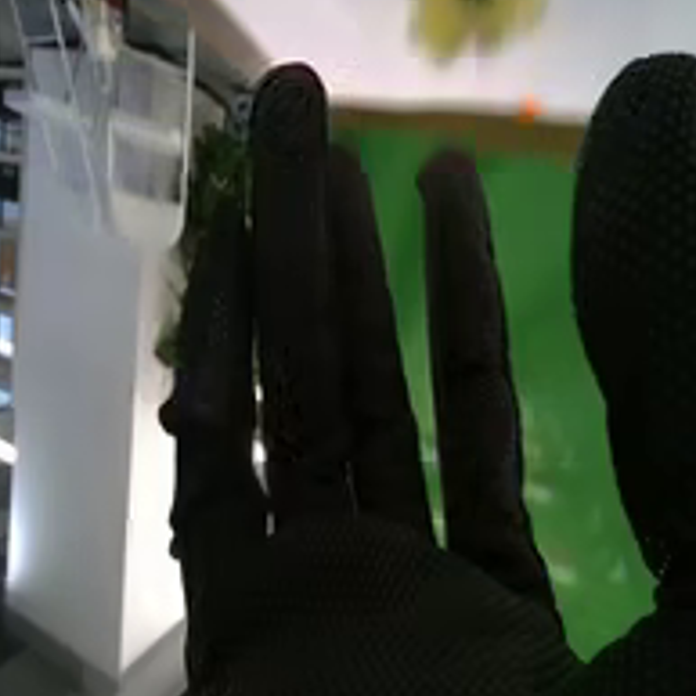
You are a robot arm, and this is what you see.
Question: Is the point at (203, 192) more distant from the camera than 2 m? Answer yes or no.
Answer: Yes

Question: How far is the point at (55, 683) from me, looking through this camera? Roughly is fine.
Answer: That's 2.9 m.

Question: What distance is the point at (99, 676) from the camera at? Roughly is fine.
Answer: 2.8 m, roughly.

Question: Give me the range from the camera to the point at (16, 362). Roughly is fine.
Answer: The point at (16, 362) sits about 2.9 m away.

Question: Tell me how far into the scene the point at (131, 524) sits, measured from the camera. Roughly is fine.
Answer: The camera is 2.7 m from the point at (131, 524).

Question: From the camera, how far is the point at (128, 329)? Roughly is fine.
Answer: The depth is 2.6 m.

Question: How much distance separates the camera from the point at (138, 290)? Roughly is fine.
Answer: Somewhere near 2.6 m.

